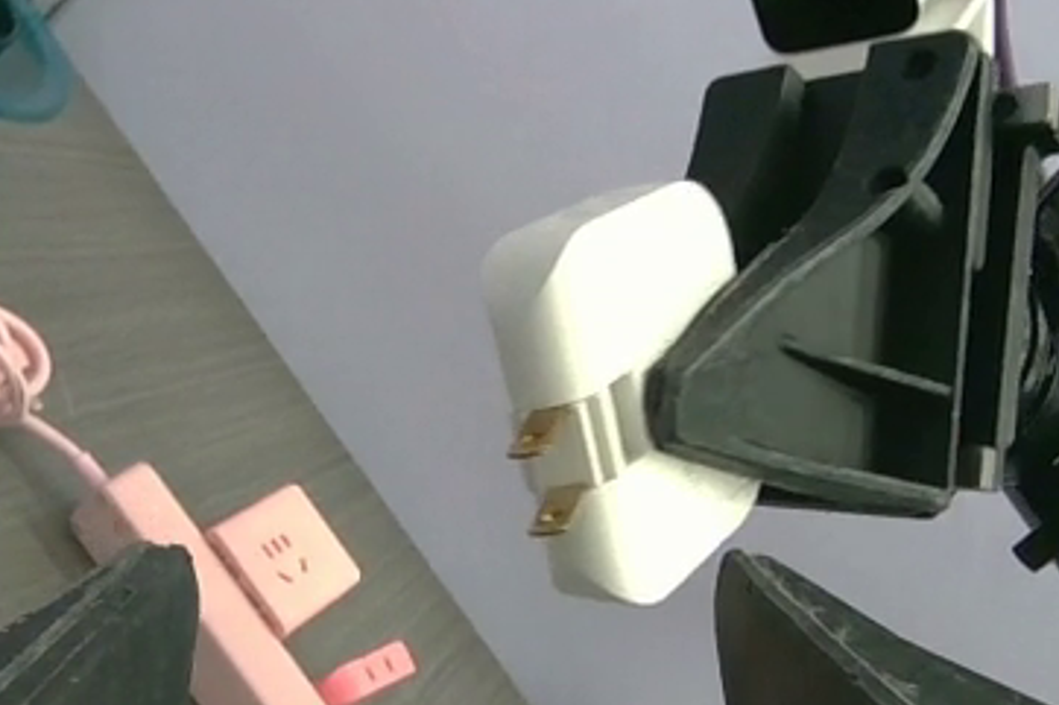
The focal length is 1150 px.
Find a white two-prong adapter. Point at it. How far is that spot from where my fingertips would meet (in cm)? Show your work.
Where the fingertips would meet: pixel (453, 574), depth ≈ 14.9 cm
White two-prong adapter: pixel (589, 288), depth ≈ 17.4 cm
Forward = object depth − fingertip depth = 17.4 − 14.9 = 2.5 cm
Right of the fingertips ≈ 2.0 cm
Down from the fingertips ≈ -4.0 cm
Total distance = √(forward² + right² + down²) = √(2.5² + 2.0² + (-4.0)²) = 5.1 cm
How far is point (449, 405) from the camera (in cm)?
82.5
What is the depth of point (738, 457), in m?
0.20
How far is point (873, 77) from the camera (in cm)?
24.5
